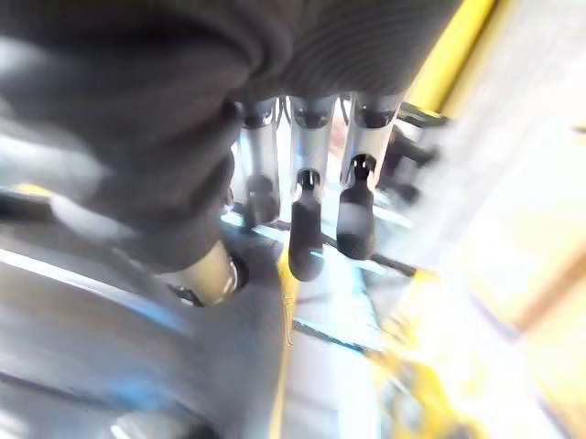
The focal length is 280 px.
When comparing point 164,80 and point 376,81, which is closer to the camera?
point 164,80

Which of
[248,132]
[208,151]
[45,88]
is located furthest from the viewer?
[248,132]

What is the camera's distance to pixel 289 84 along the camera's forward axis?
0.08m

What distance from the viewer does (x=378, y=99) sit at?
9.8cm

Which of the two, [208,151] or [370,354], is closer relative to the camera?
[208,151]

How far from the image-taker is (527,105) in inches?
39.13

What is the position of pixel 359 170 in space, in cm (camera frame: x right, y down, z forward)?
(4.7, -3.7, 17.2)

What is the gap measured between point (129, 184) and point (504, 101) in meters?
1.55

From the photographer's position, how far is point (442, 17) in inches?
2.66

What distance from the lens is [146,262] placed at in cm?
9.2

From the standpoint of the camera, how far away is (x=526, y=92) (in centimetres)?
102.1

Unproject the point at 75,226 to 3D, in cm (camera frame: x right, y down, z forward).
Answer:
(-5.6, -0.1, 7.4)

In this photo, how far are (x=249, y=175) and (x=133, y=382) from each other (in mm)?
186

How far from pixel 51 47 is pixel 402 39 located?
0.07m

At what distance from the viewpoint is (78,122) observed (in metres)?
0.05

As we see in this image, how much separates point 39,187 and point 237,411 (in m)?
0.23

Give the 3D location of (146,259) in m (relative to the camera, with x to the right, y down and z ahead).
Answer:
(-0.045, 0.010, 0.091)

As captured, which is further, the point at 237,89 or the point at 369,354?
the point at 369,354

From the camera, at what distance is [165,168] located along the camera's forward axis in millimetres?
62

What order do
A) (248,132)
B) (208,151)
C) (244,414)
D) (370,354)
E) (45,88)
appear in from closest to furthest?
1. (45,88)
2. (208,151)
3. (248,132)
4. (244,414)
5. (370,354)

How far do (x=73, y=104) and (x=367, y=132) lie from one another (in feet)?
0.35

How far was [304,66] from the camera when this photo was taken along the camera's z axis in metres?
0.07
